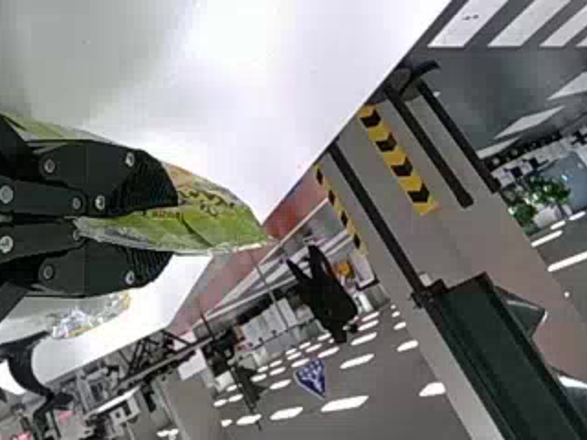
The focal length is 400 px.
- Compare the spot at pixel [354, 131] with the spot at pixel [241, 176]: which one is closer to the camera?
- The spot at pixel [241, 176].
- camera distance: the spot at pixel [465, 120] less than the spot at pixel [435, 103]?
- No.
- The spot at pixel [578, 189] is how far from the spot at pixel [354, 131]?
- 13.06 meters.
